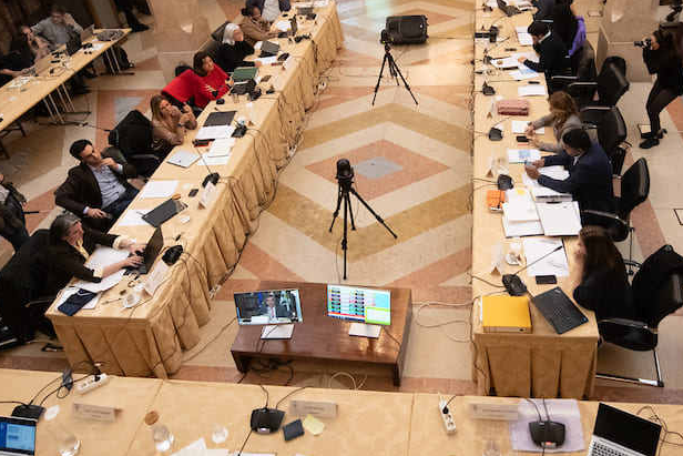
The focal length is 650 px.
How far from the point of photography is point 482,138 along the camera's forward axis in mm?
6658

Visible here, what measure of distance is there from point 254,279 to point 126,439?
253 cm

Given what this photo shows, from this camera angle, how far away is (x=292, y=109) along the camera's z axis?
8.78m

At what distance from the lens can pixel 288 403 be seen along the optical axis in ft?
14.7

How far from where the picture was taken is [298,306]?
18.0 feet

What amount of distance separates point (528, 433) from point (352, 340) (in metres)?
1.75

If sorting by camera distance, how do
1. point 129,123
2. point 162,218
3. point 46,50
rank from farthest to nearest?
point 46,50, point 129,123, point 162,218

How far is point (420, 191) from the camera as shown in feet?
25.1

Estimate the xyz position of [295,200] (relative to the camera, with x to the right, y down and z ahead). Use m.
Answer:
(-0.53, -0.35, 7.89)

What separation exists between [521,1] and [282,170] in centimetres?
495

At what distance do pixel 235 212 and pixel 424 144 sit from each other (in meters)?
2.86

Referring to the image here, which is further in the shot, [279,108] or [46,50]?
[46,50]

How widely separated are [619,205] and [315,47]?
18.9 feet

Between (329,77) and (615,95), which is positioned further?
(329,77)

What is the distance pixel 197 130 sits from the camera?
300 inches

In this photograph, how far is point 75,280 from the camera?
18.8 feet

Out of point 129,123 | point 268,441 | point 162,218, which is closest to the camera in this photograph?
point 268,441

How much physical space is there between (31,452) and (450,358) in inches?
124

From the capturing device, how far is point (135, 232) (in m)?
6.12

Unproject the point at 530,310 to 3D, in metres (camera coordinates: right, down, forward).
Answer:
(1.42, 0.61, 4.74)

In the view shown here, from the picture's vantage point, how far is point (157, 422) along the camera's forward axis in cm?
457

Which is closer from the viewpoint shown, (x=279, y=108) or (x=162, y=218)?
(x=162, y=218)

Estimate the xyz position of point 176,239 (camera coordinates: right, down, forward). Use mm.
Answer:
(-1441, 81, 5990)
